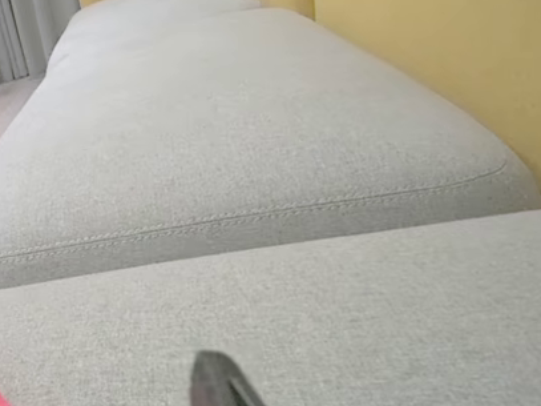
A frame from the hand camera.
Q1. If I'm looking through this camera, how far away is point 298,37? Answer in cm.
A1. 110.4

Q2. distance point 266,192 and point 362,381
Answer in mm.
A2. 324

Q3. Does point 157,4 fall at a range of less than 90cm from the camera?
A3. No

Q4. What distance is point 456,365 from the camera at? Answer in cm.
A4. 28.7

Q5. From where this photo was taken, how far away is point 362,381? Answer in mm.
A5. 278

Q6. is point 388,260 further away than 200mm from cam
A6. Yes

